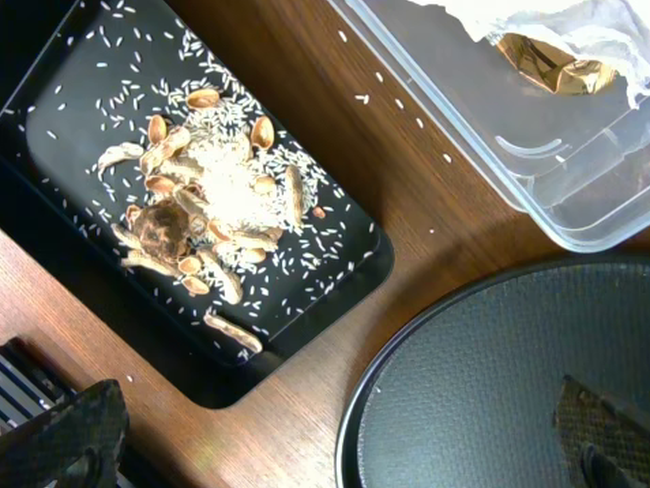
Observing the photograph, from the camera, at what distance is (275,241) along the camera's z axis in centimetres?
31.4

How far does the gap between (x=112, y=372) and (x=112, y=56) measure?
0.246 metres

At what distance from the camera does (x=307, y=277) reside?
321 millimetres

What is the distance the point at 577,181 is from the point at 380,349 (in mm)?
174

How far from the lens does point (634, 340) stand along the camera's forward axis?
0.294m

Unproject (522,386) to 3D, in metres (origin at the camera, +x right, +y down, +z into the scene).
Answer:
(0.146, 0.105, 0.318)

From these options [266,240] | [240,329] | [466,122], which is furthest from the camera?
[240,329]

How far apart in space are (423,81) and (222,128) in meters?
0.133

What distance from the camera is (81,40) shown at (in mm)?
296

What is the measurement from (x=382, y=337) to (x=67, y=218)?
250mm

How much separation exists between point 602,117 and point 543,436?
234 mm

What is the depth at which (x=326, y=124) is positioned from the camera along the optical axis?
11.37 inches

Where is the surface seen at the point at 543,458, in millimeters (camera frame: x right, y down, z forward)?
(169, 167, 333)

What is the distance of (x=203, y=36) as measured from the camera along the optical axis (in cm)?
28.5

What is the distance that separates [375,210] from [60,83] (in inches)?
9.09

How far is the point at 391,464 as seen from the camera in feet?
1.172

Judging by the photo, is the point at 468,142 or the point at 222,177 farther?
the point at 222,177

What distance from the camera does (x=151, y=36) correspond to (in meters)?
0.288

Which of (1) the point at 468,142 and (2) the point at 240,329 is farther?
(2) the point at 240,329

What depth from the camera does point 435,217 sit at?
0.295m

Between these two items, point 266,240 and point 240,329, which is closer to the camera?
point 266,240

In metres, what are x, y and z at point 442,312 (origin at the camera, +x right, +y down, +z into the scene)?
(0.083, 0.049, 0.310)

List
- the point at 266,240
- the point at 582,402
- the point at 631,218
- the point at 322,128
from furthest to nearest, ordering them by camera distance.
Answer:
the point at 266,240 > the point at 322,128 > the point at 631,218 > the point at 582,402
